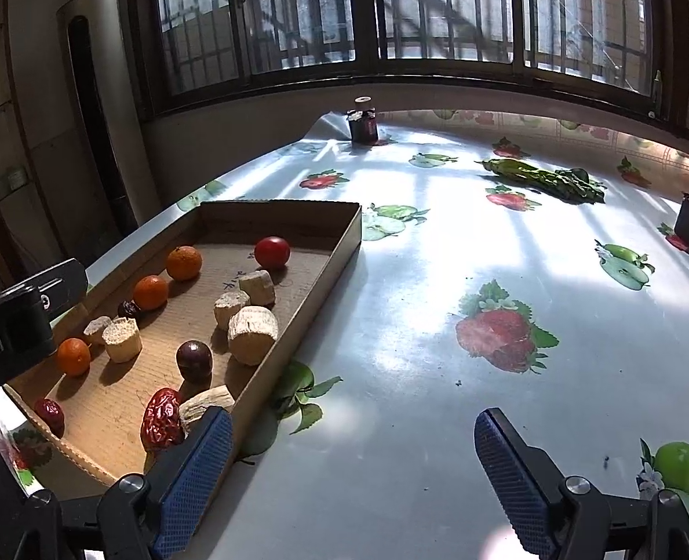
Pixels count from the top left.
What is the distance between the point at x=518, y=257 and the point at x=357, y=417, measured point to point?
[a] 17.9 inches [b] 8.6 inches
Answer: [b] 8.6 inches
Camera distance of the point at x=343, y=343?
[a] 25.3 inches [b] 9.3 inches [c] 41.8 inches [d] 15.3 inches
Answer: [b] 9.3 inches
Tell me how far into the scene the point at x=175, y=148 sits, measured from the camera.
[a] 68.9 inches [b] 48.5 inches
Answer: [a] 68.9 inches
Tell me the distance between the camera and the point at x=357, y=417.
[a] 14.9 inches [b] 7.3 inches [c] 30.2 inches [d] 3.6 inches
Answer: [b] 7.3 inches
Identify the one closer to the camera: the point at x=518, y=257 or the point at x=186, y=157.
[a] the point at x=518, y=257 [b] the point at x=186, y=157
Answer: [a] the point at x=518, y=257
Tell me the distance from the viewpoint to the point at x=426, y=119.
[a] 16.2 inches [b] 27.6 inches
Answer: [b] 27.6 inches
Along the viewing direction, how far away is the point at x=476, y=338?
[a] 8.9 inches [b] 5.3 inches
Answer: [a] 8.9 inches
